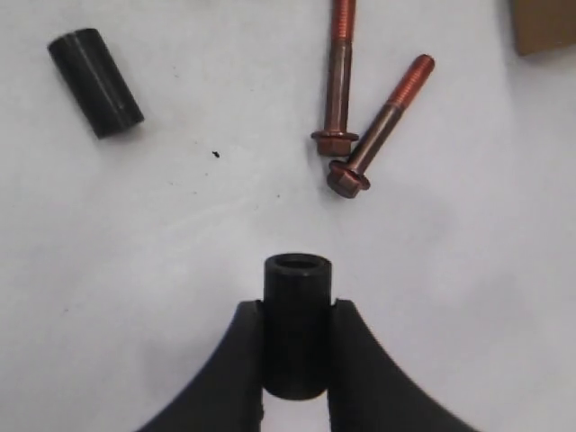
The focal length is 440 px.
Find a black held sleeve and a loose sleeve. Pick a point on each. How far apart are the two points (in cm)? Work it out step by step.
Black held sleeve: pixel (297, 315), depth ≈ 10.4 cm
Loose sleeve: pixel (94, 81), depth ≈ 14.5 cm
Offset in the image plane ≈ 9.3 cm
Depth offset = 14.5 - 10.4 = 4.1 cm
Total distance = √(offset in the image plane² + depth offset²) = √(9.3² + 4.1²) = 10.2 cm
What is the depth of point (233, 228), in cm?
18.8
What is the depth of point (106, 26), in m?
0.156
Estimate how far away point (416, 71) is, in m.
0.192
